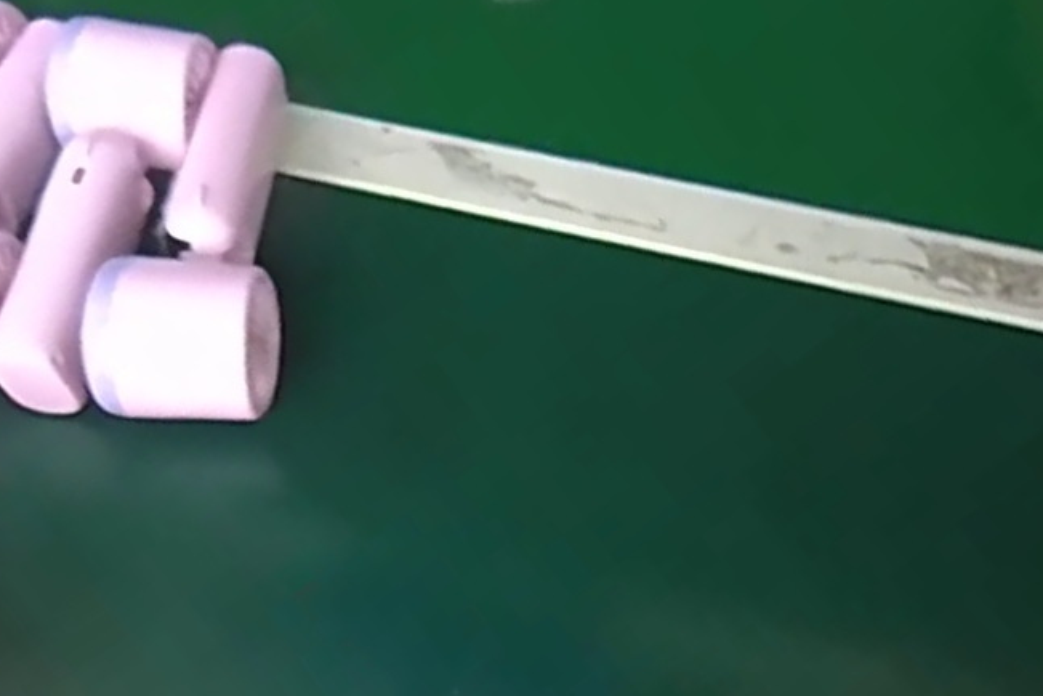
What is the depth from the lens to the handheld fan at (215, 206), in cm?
40.4
